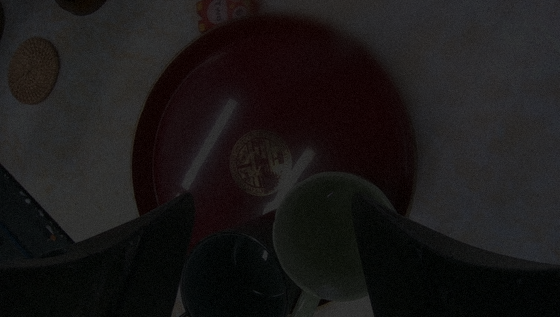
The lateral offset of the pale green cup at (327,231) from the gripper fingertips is 49 mm right.
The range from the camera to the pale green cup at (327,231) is 274 mm.
